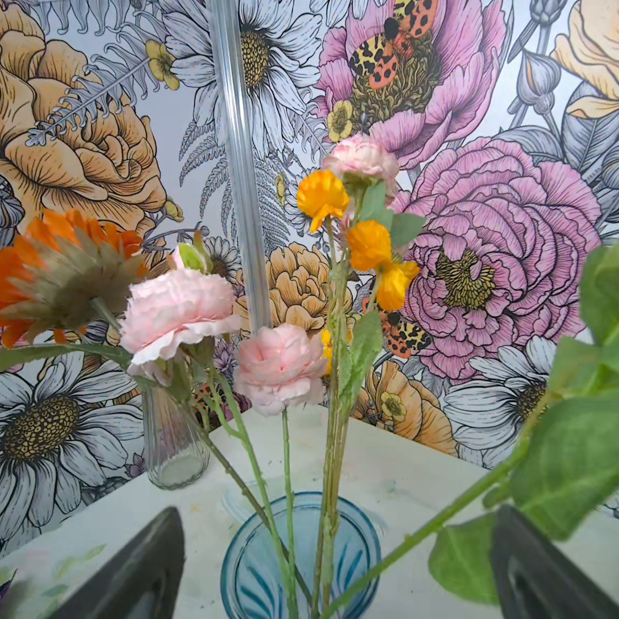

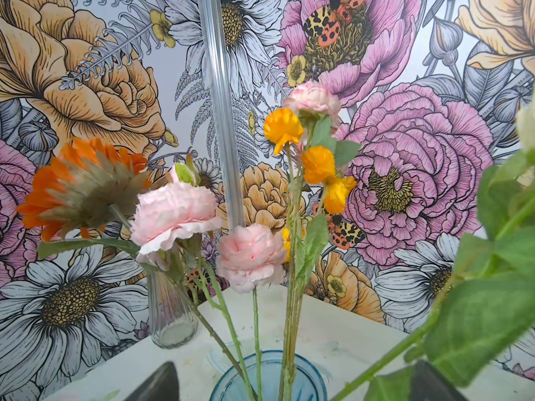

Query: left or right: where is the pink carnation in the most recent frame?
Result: Left.
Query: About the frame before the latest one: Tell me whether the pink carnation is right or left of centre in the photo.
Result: Left.
